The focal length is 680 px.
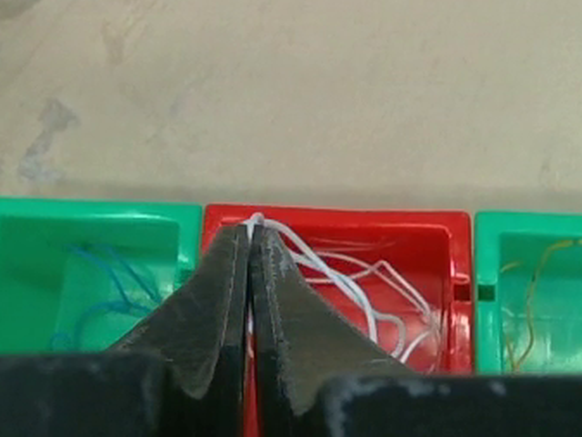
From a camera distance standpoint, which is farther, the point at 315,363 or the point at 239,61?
the point at 239,61

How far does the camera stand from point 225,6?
0.437m

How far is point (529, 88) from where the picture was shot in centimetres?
38.5

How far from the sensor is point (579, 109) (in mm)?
377

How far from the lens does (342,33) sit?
1.366 ft

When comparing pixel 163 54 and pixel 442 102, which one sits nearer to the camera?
pixel 442 102

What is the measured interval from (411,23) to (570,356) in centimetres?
20.7

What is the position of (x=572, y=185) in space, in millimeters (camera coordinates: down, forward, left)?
(-18, 368, -149)

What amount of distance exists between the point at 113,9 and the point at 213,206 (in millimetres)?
213

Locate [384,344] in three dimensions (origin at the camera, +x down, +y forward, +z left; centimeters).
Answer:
(6.5, 36.2, -4.8)

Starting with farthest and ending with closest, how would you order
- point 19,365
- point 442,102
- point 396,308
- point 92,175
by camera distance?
1. point 92,175
2. point 442,102
3. point 396,308
4. point 19,365

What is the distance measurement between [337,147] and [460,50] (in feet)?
0.303

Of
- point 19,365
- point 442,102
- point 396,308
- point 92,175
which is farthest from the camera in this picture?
point 92,175

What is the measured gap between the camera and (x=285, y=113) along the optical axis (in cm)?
41.0

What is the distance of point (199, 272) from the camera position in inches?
4.40

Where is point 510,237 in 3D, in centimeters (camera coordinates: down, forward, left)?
(0.7, 29.1, -9.2)

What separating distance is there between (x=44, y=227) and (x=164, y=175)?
0.289ft

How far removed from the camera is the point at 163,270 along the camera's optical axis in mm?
396

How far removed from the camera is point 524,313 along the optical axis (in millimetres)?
354

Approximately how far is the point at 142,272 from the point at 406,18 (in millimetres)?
220

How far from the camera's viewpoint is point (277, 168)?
0.403 m

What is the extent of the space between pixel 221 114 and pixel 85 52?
0.370 feet

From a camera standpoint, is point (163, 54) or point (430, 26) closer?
point (430, 26)
